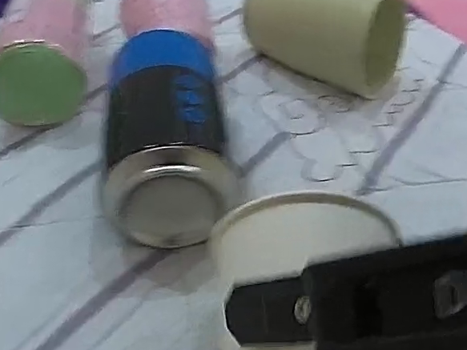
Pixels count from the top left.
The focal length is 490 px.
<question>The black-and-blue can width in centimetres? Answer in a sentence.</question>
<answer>A gripper closing on the black-and-blue can needs an opening of about 5.4 cm.</answer>
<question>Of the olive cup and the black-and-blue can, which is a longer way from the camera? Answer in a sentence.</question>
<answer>Given the olive cup and the black-and-blue can, the farther one from the lens is the olive cup.</answer>
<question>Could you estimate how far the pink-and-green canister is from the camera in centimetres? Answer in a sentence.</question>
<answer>The range from the camera to the pink-and-green canister is 26.8 cm.</answer>
